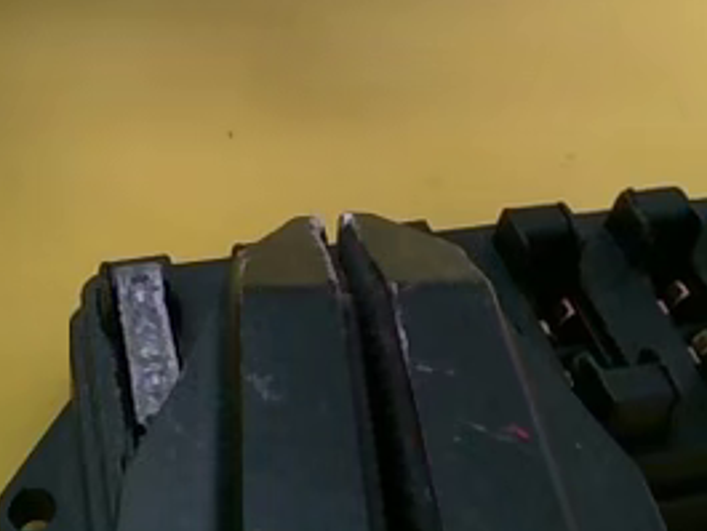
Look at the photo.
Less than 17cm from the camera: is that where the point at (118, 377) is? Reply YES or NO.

YES

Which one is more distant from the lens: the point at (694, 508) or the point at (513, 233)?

point at (513, 233)

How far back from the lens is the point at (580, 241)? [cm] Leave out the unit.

14.3

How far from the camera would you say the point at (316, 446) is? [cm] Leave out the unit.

6.4

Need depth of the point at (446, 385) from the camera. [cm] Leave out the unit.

6.9

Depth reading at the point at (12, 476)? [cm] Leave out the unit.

12.5

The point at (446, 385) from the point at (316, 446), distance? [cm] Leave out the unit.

1.0

